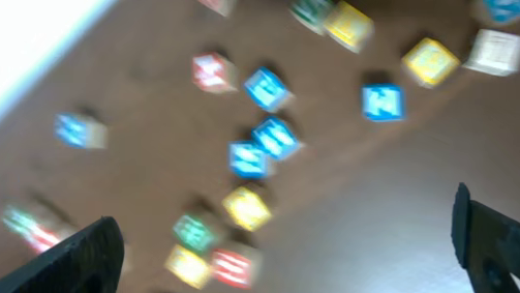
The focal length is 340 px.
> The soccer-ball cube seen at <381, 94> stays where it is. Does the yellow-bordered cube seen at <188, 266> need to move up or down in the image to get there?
up
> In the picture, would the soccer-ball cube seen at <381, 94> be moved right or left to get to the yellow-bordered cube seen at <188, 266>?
left
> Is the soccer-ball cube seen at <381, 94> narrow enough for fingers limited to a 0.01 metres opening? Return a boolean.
false
